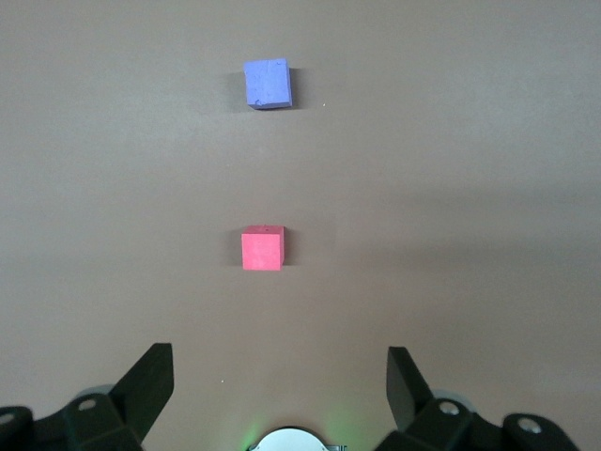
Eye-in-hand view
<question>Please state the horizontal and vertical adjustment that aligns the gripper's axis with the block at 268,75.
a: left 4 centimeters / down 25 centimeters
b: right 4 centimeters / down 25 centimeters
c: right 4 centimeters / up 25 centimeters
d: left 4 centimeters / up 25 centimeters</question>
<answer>d</answer>
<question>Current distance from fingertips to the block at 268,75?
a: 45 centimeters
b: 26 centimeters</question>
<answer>a</answer>
